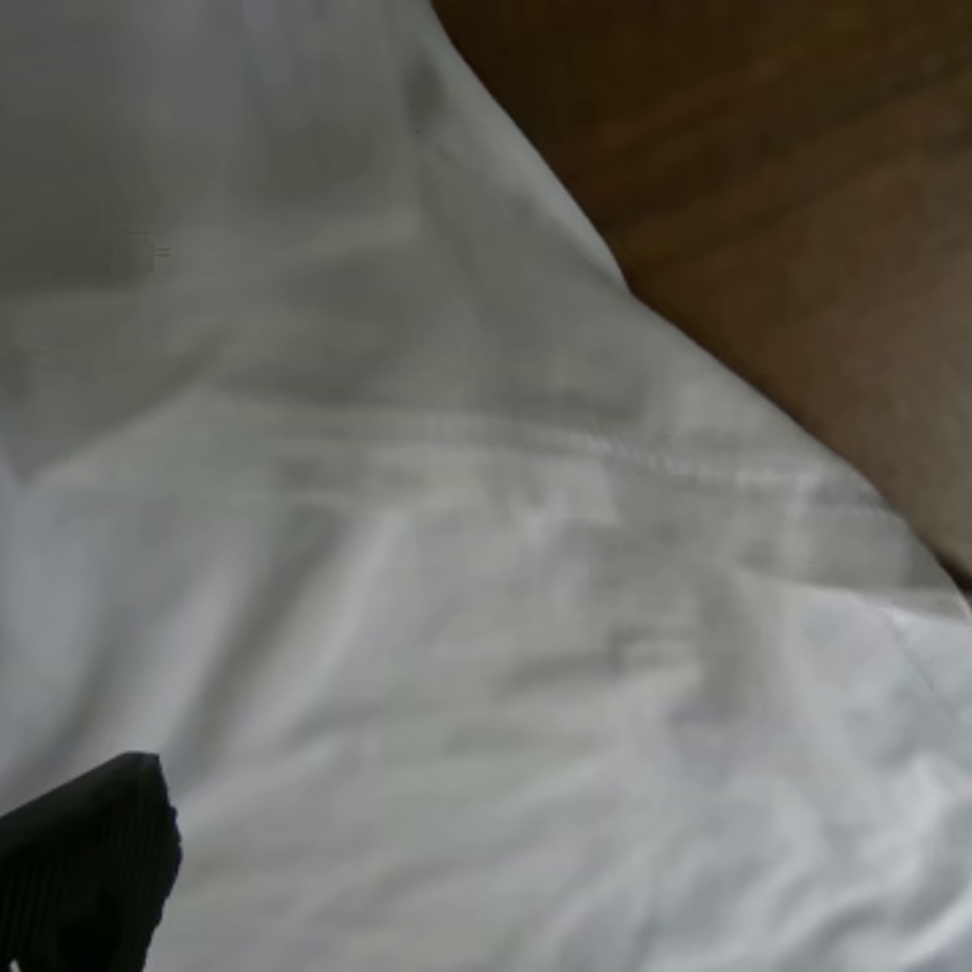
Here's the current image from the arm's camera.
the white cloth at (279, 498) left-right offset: Left 5.8 centimetres.
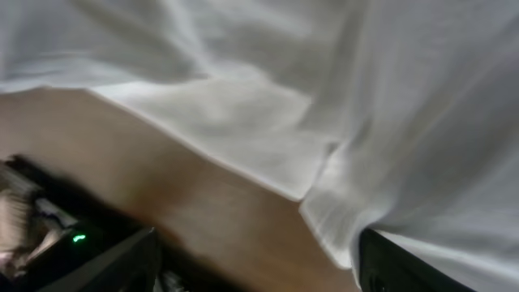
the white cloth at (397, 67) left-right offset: Right 4.7 centimetres.
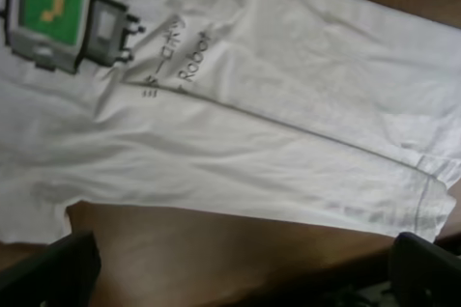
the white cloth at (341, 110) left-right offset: Right 9.5 centimetres.
